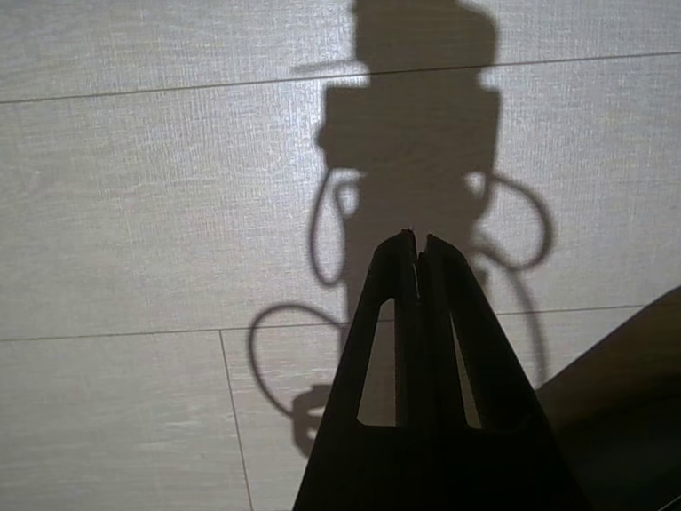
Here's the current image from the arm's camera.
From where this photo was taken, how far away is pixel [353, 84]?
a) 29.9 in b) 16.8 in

b

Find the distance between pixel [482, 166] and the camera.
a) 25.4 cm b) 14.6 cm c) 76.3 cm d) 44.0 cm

d

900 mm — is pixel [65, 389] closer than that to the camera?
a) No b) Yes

b

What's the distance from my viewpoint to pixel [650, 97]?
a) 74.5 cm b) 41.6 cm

b

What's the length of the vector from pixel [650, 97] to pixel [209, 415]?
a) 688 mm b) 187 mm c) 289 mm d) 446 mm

d

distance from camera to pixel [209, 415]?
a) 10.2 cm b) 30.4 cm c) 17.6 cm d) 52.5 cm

d

